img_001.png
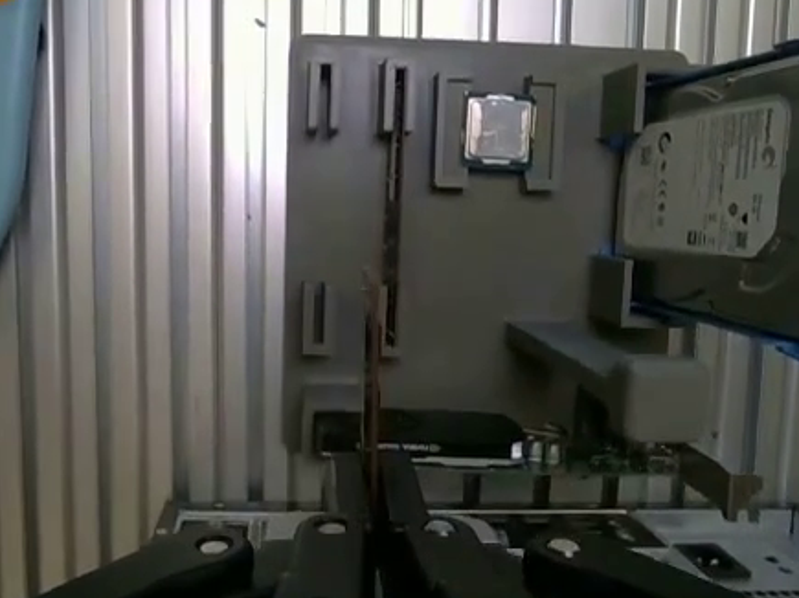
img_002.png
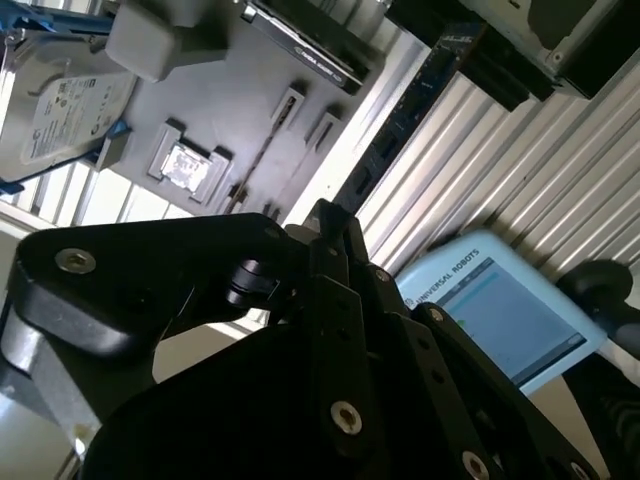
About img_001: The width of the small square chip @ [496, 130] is three centimetres.
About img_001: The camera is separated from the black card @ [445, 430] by thirty-three centimetres.
